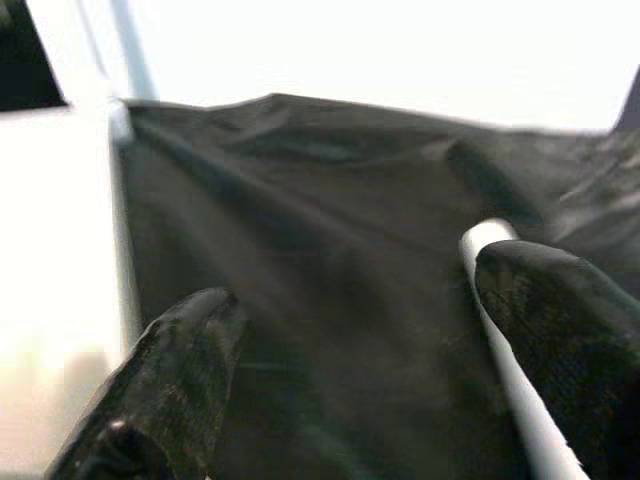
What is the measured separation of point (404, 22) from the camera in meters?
0.38

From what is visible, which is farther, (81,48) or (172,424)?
(81,48)

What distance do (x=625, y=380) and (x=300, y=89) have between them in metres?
0.40

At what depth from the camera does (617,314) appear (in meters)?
0.06

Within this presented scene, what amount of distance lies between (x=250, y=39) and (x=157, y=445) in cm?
41.9

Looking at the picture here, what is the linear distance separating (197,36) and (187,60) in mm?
27

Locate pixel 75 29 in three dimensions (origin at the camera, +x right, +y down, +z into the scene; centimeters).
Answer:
(-26.5, -22.2, 43.5)

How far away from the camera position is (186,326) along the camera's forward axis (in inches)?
2.90

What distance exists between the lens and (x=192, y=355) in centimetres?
7.1

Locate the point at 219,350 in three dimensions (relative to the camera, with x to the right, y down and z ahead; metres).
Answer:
(-0.020, 0.023, 0.080)

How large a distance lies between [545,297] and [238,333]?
0.06m

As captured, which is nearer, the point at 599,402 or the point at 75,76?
the point at 599,402

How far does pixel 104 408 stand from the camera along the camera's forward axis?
0.06 m

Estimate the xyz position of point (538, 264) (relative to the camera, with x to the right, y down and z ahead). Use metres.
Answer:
(0.043, 0.006, 0.079)

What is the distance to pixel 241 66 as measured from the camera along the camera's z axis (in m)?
0.42

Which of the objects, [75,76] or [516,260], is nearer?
[516,260]

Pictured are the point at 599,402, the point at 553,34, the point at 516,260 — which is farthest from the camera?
the point at 553,34

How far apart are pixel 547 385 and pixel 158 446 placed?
0.07 metres

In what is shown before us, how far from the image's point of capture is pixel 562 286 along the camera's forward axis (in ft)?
0.23

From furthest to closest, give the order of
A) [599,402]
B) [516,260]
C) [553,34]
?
1. [553,34]
2. [516,260]
3. [599,402]

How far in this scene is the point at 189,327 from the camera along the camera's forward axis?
7.4 cm

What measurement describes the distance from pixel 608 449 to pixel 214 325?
0.07 metres

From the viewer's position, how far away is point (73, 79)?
0.46m
